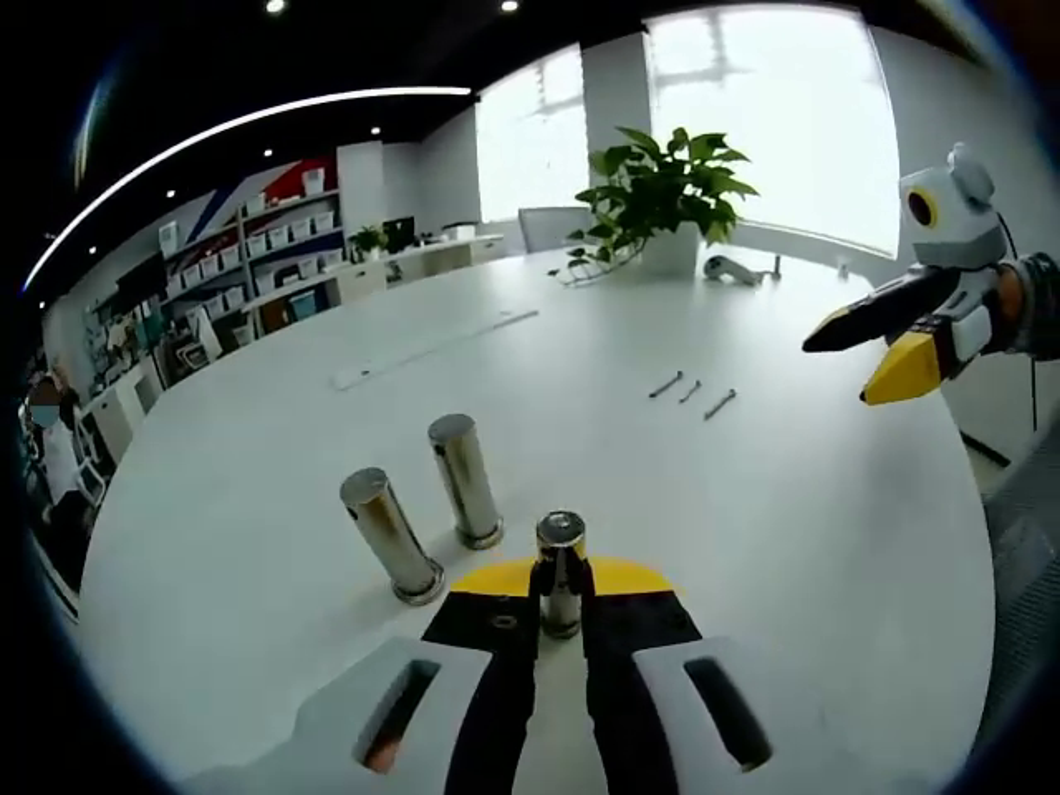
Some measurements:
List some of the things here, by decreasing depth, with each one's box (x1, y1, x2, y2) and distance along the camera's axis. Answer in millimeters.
1. white storage bin: [313, 210, 335, 234], 3657 mm
2. white storage bin: [292, 217, 311, 240], 3450 mm
3. white storage bin: [301, 169, 325, 197], 3291 mm
4. white storage bin: [268, 224, 290, 248], 3242 mm
5. green potted plant: [353, 225, 388, 262], 2621 mm
6. office chair: [518, 207, 591, 253], 1470 mm
7. green potted plant: [568, 128, 759, 277], 614 mm

